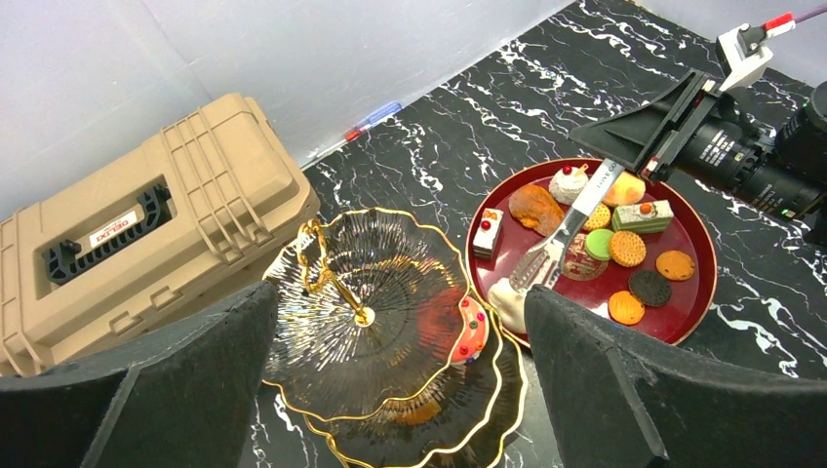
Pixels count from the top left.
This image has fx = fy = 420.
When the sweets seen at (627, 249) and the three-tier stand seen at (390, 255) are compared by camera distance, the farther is the sweets.
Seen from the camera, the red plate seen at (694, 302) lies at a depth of 50.3 centimetres.
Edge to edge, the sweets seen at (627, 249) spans 4.8 centimetres.
